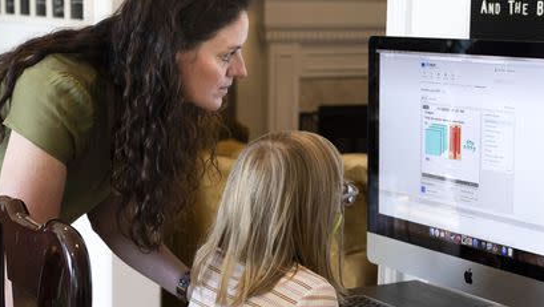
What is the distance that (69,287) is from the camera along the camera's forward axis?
129 centimetres

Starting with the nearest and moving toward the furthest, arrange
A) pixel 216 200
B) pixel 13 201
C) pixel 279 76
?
pixel 13 201, pixel 216 200, pixel 279 76

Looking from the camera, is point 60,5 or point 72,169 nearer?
point 72,169

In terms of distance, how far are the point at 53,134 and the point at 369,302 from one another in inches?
28.3

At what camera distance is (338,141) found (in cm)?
618

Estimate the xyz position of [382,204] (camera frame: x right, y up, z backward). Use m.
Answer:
(0.22, -0.10, -2.20)

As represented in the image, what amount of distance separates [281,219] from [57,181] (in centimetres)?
34

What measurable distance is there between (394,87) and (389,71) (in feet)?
0.11

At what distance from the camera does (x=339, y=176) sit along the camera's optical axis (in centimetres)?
177

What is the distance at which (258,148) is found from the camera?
175cm

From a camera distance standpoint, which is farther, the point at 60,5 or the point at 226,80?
the point at 60,5

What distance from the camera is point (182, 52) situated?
177 centimetres

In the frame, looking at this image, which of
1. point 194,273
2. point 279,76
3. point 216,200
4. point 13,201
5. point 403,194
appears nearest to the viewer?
point 13,201

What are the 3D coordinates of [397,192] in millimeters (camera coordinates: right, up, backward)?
(240, -74, -2156)

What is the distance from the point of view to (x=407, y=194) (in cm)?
213

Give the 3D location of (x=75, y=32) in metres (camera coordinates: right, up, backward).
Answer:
(-0.32, 0.20, -1.84)

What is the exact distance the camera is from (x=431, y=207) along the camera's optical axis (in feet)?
6.81

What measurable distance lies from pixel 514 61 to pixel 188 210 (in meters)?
0.69

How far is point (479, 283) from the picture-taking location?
2007 mm

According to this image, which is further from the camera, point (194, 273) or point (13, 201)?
point (194, 273)

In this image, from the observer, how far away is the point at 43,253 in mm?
1356

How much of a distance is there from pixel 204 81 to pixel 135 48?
13 cm

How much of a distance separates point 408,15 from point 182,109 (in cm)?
72
